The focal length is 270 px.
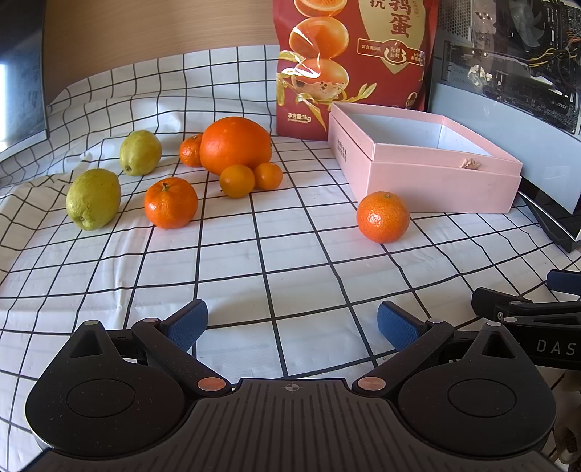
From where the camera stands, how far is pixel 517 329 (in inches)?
3.33

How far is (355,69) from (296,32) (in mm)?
103

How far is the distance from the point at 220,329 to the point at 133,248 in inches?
4.58

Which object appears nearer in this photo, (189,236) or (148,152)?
(189,236)

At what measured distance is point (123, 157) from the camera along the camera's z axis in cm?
28.9

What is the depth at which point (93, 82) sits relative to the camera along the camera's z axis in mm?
331

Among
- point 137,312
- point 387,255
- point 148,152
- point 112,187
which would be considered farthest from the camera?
point 148,152

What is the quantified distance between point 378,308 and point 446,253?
0.10 metres

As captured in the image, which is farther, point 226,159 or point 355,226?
point 226,159

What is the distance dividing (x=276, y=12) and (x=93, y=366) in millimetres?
442

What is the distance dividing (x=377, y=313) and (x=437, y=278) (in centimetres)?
6.6

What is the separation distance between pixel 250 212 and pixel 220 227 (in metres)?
0.03

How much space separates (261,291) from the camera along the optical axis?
6.76 inches

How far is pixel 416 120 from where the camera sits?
0.37 m

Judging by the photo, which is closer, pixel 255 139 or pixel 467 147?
pixel 255 139

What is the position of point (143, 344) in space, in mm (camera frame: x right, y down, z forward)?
(-48, 34, 75)

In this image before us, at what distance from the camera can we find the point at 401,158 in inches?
8.28

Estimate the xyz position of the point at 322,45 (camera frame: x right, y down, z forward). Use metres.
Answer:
(0.045, -0.278, 0.314)

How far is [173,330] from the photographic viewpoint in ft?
0.33

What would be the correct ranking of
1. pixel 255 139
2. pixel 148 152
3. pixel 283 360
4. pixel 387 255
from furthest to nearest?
pixel 148 152 > pixel 255 139 > pixel 387 255 > pixel 283 360

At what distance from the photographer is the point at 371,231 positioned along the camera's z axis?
197mm

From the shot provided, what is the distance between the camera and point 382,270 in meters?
0.18

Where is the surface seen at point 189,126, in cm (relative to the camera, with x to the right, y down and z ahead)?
(-15.3, -17.2, 36.7)
